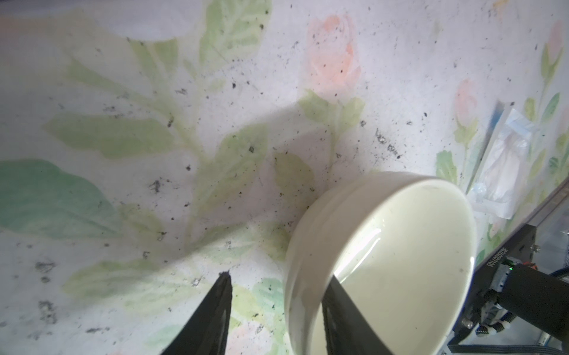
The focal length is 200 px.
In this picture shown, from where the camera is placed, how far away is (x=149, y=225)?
103mm

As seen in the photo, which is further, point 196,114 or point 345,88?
point 345,88

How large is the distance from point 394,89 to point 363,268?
131mm

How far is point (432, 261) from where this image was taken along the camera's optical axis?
12.6 centimetres

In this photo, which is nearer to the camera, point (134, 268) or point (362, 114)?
point (134, 268)

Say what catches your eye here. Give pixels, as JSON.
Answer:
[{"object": "clear square plastic tub", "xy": [504, 160]}]

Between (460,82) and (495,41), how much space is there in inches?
2.35

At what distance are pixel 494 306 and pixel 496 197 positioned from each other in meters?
0.155

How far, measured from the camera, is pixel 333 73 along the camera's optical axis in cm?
12.9

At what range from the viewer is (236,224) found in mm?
121

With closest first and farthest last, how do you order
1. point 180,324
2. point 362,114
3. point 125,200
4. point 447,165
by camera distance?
point 125,200 → point 180,324 → point 362,114 → point 447,165

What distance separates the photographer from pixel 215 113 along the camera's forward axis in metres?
0.106

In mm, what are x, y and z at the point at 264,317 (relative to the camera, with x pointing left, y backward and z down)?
(10, -142, 97)

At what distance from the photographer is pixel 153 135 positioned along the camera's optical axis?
3.81 inches

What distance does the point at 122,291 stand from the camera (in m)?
0.103

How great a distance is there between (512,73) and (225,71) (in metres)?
0.308

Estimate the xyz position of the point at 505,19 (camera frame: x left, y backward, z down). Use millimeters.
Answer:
(-221, -194, -137)

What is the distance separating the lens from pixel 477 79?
193 mm
